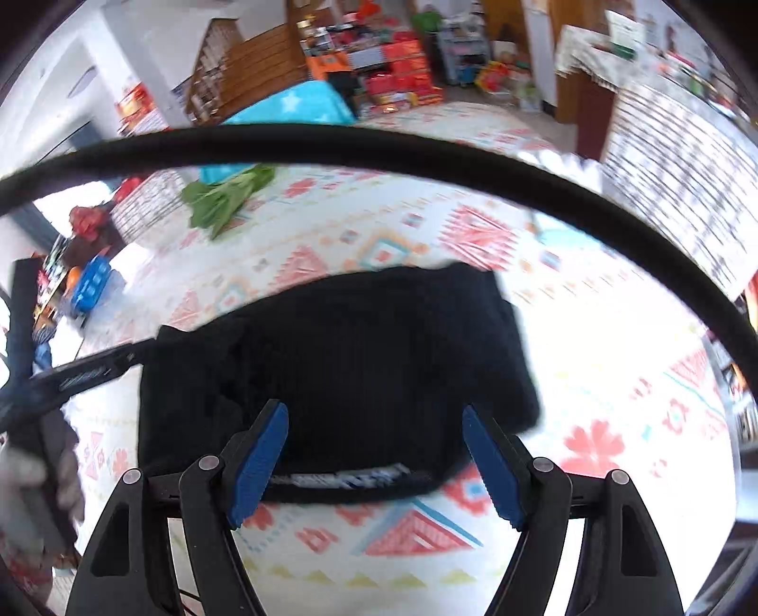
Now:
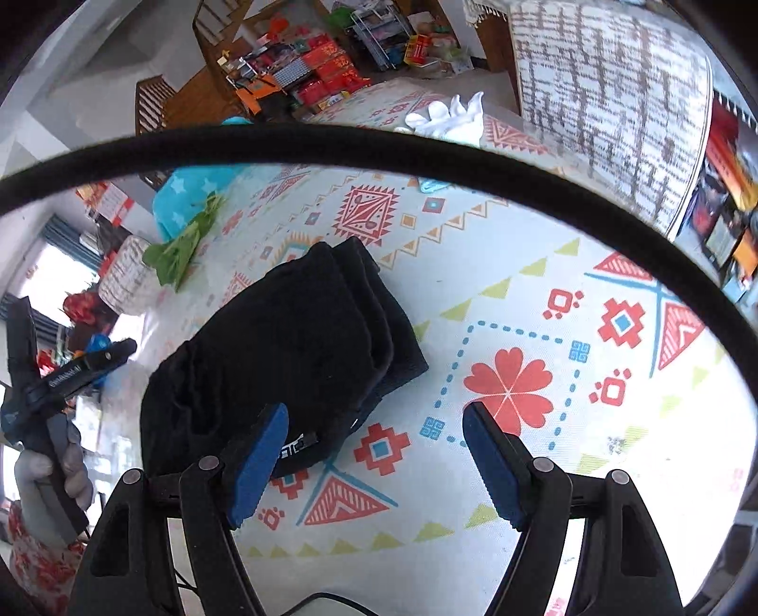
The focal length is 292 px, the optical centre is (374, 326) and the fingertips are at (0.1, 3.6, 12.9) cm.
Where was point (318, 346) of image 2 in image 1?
[436, 373]
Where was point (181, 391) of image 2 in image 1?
[229, 382]
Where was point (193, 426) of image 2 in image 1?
[242, 426]
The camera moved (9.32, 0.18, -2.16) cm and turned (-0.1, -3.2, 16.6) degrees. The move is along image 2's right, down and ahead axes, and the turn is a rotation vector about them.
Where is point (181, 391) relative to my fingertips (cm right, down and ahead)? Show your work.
Match in image 1: (229, 382)
Lens distortion: too large to triangulate
Depth ~ 22.3 cm
Right of the camera ~ -18.0 cm
Down from the camera ~ 6.0 cm
Offset = (right, down, depth) - fingertips = (-18.0, 6.0, 22.3) - (0.1, 3.6, 12.9) = (-18.1, 2.4, 9.4) cm
Is that point where the fingertips would close? no
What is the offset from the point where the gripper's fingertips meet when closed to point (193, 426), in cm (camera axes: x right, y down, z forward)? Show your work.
Match in image 1: (242, 426)
Lens distortion: too large to triangulate
Depth ~ 20.4 cm
Right of the camera ~ -15.5 cm
Down from the camera ~ 8.5 cm
Offset = (right, down, depth) - fingertips = (-15.5, 8.5, 20.4) - (0.1, 3.6, 12.9) = (-15.6, 4.9, 7.5) cm
Is that point where the fingertips would close? no
